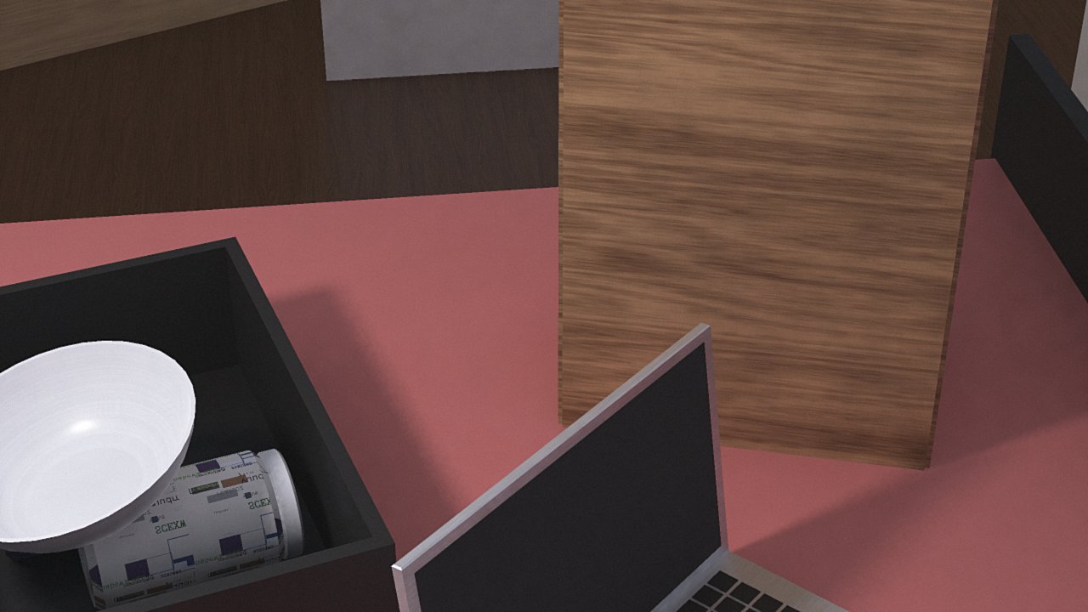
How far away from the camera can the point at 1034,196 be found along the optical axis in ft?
5.765

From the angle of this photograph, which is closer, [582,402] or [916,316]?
[916,316]

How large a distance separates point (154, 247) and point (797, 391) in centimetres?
63.3

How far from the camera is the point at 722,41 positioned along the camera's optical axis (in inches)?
50.73

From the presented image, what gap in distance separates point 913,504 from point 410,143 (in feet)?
7.258

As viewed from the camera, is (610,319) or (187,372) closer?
(610,319)

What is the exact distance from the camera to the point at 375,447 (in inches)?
58.49

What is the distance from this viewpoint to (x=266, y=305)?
1437mm

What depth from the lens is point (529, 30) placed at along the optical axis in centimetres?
371.6

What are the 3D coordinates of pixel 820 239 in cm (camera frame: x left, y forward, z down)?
(-20.0, 136.2, -4.8)

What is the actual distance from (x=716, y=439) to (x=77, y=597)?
18.47 inches

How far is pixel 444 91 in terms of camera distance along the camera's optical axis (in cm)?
369.5

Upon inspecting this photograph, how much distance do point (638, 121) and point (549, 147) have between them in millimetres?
2182

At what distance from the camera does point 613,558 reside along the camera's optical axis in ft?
4.101

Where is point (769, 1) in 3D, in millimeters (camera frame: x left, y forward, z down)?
(-152, 1265, -205)

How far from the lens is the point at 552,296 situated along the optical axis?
166.0 centimetres

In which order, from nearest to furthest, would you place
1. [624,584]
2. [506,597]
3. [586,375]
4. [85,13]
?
[506,597] < [624,584] < [586,375] < [85,13]
